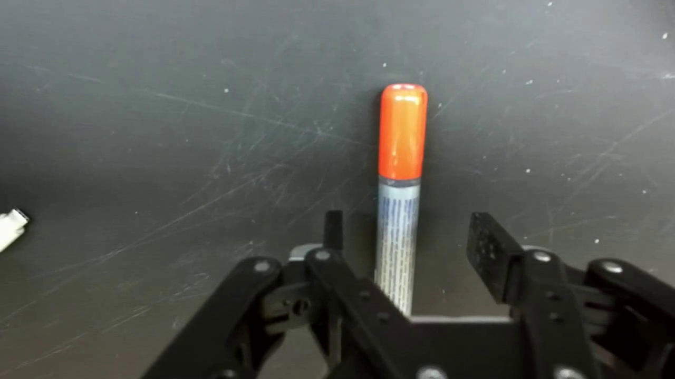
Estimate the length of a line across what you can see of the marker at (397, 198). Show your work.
Real size ≈ 1.8 cm
Edge pixels: (377, 198), (419, 200)
Size in pixels = √((419 - 377)² + (200 - 198)²) = 42 px
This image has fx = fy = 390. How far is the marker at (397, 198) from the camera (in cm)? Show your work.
Depth = focal length · real size / size in pixels = 390 · 1.8 / 42 = 16.7 cm
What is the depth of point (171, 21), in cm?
14.9
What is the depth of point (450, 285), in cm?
20.1
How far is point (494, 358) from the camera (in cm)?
8.4
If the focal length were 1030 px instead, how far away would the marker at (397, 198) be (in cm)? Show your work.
Depth = focal length · real size / size in pixels = 1030 · 1.8 / 42 = 44.1 cm
